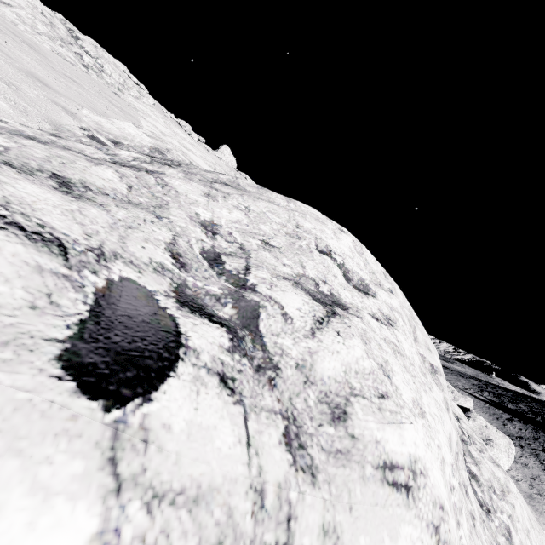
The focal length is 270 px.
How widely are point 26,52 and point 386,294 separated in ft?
33.8

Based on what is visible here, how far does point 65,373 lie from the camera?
1212 mm

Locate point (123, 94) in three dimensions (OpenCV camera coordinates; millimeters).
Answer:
(-6971, -8282, 12711)

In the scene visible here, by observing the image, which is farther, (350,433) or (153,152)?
(153,152)

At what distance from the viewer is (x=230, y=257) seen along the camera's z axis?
329cm

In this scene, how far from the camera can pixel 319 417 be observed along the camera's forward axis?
2312mm

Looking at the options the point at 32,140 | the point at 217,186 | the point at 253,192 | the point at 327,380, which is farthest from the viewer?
the point at 253,192

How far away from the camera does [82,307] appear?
163 centimetres

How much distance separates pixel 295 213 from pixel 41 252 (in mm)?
3979

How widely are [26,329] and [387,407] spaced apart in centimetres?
285

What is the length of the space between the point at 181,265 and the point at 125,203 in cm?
94

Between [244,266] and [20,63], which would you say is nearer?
[244,266]

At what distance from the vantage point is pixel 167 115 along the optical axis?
773 inches

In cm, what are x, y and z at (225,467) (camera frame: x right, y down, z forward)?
(-27, 111, 154)

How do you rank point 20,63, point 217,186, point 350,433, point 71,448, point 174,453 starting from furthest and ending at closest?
point 20,63
point 217,186
point 350,433
point 174,453
point 71,448

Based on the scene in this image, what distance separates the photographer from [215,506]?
1.39 metres

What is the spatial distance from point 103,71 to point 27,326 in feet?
54.5

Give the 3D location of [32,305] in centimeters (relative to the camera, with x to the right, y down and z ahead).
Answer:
(-124, 17, 141)

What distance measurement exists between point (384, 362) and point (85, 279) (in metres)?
3.09

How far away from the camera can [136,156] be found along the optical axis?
408 cm

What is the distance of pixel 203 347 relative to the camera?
196cm

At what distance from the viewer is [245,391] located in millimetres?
2053

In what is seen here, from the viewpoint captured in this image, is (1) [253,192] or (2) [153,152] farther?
(2) [153,152]
